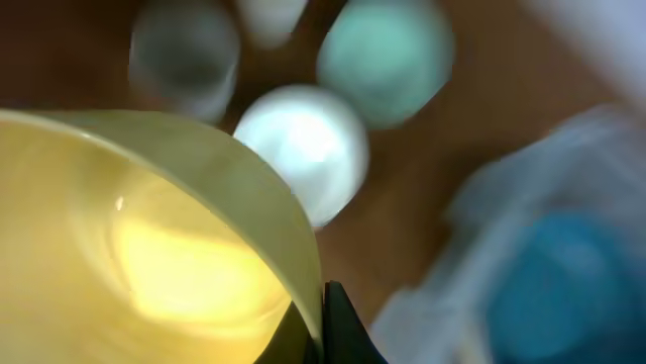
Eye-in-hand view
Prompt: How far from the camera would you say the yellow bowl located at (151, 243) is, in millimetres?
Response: roughly 123 millimetres

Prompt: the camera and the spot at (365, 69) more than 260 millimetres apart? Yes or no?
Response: yes

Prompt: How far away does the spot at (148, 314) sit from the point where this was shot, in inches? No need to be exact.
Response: roughly 5 inches

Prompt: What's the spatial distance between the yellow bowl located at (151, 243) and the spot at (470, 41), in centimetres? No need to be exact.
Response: roughly 40 centimetres

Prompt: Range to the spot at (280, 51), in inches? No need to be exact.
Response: roughly 14 inches

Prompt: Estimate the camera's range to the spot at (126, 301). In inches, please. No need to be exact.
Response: roughly 5 inches

